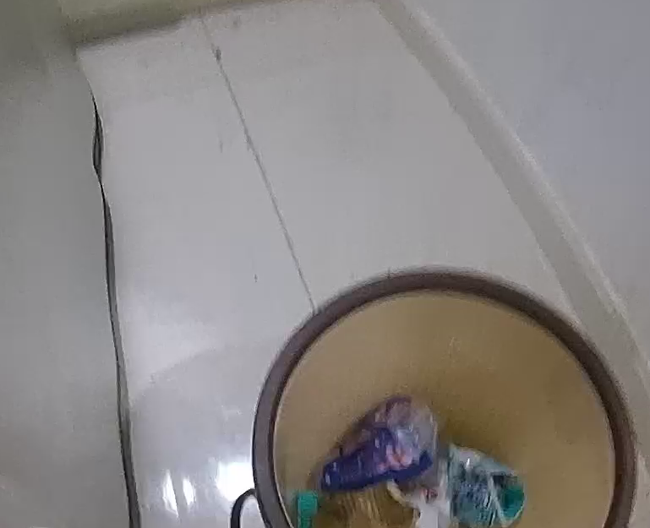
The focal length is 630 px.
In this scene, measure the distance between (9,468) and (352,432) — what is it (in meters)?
0.327

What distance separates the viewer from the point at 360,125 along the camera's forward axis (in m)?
0.900

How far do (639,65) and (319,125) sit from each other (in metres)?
0.471

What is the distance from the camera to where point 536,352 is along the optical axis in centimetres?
44.2

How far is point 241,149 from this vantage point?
862 mm

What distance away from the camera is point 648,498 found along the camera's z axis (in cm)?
59.7

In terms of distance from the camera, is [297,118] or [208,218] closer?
[208,218]

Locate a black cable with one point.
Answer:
(110,280)

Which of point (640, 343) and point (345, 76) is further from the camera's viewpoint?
point (345, 76)

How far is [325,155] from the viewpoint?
0.861 metres

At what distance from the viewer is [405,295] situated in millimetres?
427

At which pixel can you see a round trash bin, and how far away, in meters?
(541, 314), 0.424 meters

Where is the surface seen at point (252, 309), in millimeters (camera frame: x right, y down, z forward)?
(-82, 51, 712)

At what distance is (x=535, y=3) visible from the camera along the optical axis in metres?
0.674

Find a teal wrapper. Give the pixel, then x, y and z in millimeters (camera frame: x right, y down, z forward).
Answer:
(482, 492), at (139, 192, 510)

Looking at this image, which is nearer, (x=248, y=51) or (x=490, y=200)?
(x=490, y=200)

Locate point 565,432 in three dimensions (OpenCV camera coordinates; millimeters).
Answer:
(182, 119, 436)

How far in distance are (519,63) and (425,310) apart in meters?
0.449

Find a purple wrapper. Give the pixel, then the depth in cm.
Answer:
(380,449), 52.5 cm

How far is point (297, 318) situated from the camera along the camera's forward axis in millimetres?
708

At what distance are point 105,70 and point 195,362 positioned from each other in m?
0.579
